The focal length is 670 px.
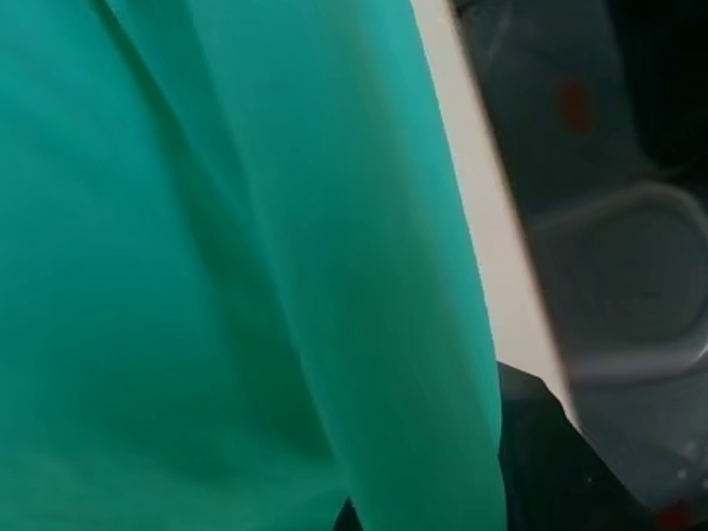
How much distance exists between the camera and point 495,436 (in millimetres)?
68

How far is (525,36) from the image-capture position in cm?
87.5

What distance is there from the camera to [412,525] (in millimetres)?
63

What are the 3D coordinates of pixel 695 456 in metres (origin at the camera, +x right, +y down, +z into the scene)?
(0.445, 0.248, 0.815)

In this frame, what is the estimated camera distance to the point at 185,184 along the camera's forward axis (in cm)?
9.8

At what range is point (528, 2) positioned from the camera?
878 mm

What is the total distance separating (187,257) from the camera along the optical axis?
0.099 m

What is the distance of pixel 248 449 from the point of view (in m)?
0.096

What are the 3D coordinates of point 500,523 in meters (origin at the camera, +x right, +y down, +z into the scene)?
(0.014, 0.026, 0.063)

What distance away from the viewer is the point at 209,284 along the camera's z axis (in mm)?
98

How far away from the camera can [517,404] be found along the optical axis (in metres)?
0.073
